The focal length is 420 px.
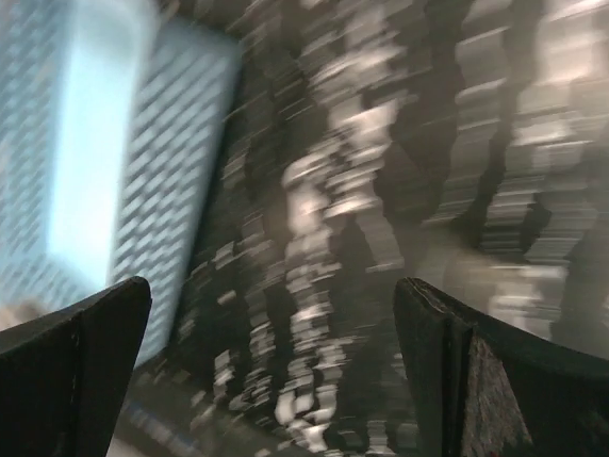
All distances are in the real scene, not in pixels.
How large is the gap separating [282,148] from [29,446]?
0.739 feet

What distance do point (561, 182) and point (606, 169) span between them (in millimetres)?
18

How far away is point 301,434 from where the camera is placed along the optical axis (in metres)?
0.316

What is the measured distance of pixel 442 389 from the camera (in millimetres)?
105

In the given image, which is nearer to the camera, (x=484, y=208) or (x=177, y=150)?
(x=484, y=208)

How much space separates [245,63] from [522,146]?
0.177 metres

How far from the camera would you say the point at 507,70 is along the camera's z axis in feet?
0.677

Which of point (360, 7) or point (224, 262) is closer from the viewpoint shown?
point (360, 7)

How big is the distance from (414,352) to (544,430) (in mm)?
62

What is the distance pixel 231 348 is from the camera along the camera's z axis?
1.101ft

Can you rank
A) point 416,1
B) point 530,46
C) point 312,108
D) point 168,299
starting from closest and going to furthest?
point 530,46
point 416,1
point 312,108
point 168,299

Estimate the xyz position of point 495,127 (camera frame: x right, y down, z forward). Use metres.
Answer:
(0.096, -0.051, 0.213)

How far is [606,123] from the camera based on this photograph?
7.52 inches

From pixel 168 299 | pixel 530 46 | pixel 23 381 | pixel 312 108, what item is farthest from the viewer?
pixel 168 299

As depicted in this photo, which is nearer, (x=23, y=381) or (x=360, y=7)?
(x=23, y=381)

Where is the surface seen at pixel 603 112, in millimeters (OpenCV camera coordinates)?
(134, -52, 191)

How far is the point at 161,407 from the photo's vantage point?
1.317ft

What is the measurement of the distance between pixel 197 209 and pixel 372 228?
141mm

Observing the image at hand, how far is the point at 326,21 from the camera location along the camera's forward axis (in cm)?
24.7

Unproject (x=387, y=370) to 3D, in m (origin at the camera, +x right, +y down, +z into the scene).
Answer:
(0.053, 0.091, 0.269)

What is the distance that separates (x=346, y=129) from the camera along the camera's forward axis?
0.253m

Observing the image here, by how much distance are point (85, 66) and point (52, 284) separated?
0.700ft

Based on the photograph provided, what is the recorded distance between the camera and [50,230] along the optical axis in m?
0.436
